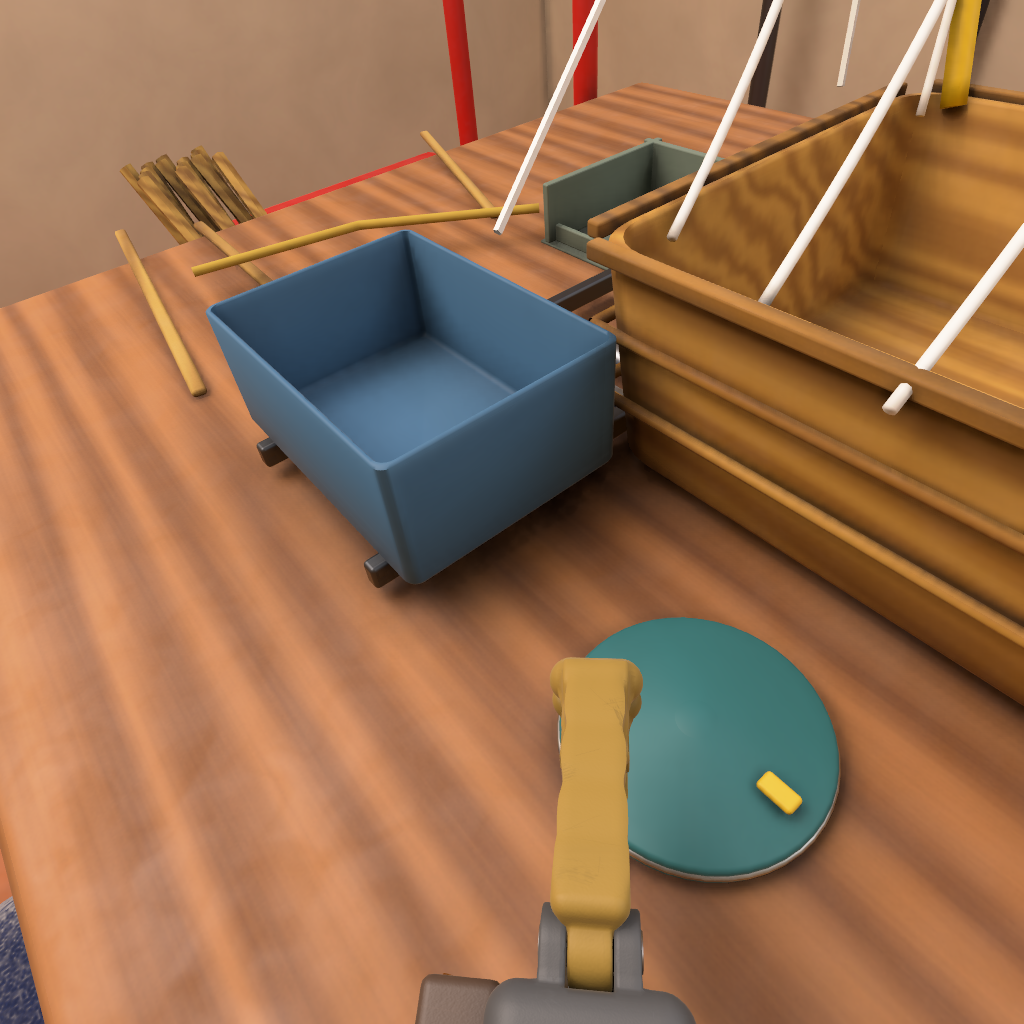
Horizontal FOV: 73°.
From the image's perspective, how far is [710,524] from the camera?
43.5 cm

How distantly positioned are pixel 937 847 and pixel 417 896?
0.226 m

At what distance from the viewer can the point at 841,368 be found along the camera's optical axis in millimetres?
283

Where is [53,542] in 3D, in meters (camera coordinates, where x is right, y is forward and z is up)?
(-0.316, 0.472, -0.021)

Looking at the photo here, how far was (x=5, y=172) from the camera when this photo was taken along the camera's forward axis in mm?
1745

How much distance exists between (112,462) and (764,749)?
0.498m

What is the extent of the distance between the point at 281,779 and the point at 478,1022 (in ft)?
0.651

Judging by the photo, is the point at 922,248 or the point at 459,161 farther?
the point at 459,161

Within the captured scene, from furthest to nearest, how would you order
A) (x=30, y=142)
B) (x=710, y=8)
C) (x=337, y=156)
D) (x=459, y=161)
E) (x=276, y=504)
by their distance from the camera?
(x=337, y=156), (x=710, y=8), (x=30, y=142), (x=459, y=161), (x=276, y=504)

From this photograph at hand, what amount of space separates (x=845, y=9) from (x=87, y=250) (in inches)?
83.68

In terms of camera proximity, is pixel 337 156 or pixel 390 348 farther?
pixel 337 156

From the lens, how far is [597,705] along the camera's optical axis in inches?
8.57

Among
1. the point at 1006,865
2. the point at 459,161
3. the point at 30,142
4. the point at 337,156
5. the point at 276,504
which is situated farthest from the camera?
the point at 337,156

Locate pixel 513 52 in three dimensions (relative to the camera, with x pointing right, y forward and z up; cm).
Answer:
(0.5, 246.3, 165.3)

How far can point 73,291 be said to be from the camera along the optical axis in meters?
0.744

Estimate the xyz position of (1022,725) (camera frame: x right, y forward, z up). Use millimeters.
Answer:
(246, 329, -103)

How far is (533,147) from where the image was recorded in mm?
404

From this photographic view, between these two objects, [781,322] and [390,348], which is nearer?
[781,322]

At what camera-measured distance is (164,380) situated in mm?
605

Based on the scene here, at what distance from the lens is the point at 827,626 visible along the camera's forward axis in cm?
37.6

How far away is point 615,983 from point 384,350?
0.473 metres

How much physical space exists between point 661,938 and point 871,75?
2.142m

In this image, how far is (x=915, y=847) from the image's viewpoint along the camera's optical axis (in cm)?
29.6
